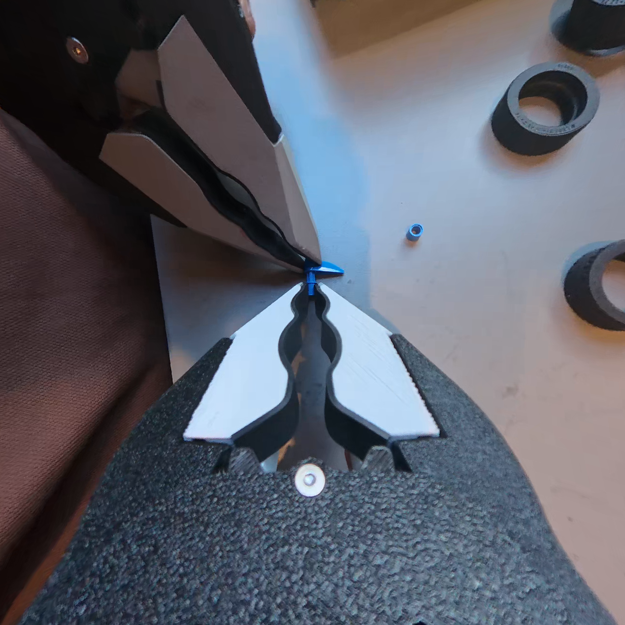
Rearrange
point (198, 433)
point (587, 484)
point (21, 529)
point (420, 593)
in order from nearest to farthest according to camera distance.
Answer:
1. point (420, 593)
2. point (198, 433)
3. point (21, 529)
4. point (587, 484)

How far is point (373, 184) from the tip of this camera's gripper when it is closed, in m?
0.073

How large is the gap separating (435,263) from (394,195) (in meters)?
0.047

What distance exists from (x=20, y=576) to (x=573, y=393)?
0.258 m

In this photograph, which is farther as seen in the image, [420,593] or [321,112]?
[321,112]

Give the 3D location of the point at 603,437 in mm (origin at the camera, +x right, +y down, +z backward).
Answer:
(141, 60, -127)

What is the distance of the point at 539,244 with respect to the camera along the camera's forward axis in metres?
0.140

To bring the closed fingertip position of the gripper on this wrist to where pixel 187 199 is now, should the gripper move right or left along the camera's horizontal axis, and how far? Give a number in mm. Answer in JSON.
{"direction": "left", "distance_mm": 56}

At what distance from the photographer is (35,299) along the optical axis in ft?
0.394

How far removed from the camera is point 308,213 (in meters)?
0.126

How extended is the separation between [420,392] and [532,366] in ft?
0.332

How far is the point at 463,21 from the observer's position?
159 mm

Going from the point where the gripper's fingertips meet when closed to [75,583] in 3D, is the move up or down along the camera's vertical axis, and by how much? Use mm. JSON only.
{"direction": "down", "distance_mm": 57}

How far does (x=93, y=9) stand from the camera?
75 millimetres

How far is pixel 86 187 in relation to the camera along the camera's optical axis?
15.3 cm

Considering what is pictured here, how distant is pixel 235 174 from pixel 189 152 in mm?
26

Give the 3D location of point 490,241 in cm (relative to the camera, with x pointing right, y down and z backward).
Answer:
(9.8, -3.9, -14.4)

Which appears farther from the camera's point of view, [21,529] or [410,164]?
[410,164]

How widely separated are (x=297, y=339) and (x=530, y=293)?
127mm

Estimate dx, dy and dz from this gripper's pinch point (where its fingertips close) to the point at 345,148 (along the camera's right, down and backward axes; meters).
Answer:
(0.021, -0.087, -0.009)

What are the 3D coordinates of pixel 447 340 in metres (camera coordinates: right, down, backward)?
(0.073, 0.015, -0.142)

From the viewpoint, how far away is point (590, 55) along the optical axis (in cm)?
14.6

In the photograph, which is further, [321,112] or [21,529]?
[321,112]

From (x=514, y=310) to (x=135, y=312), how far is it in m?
0.212

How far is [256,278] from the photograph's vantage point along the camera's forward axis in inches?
6.32

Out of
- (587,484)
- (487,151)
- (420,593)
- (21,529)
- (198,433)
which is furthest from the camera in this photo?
(487,151)

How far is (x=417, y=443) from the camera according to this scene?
0.063 meters
